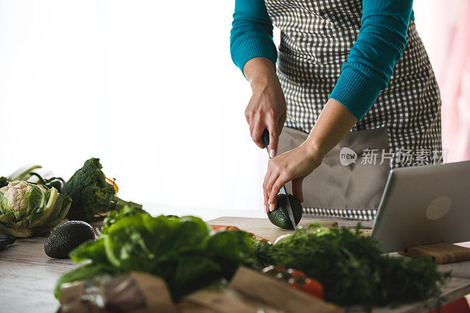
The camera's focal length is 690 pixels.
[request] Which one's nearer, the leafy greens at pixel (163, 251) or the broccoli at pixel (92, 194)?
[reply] the leafy greens
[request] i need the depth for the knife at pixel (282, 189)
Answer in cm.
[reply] It's 156.3 cm away.
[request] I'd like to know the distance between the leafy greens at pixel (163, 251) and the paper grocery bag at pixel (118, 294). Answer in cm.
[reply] Straight line: 9.3 cm.
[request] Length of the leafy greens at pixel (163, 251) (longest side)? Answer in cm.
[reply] 24.2 cm end to end.
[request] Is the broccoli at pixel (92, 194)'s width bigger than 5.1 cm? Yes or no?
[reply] Yes
